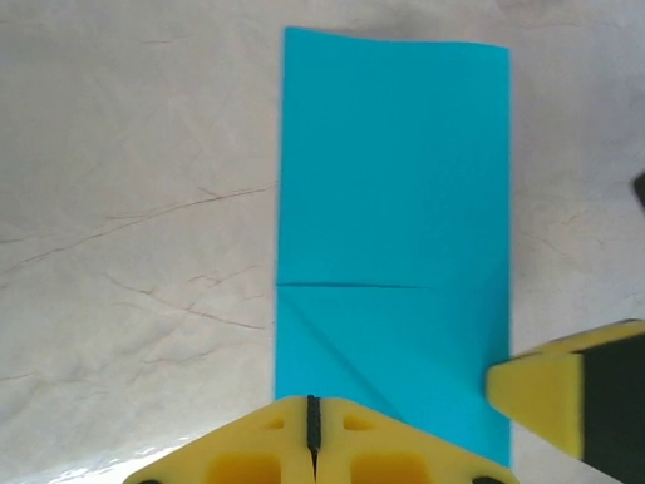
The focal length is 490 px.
Depth of point (388, 262) from the viewer?
(A) 21cm
(B) 4cm
(C) 7cm
(D) 12cm
A

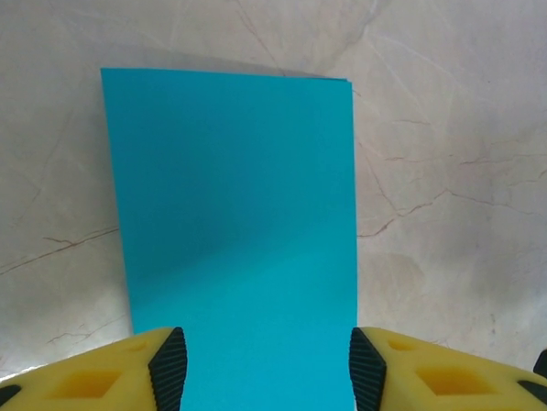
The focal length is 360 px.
Depth of point (507, 307) from the viewer?
(A) 23cm
(B) 12cm
A

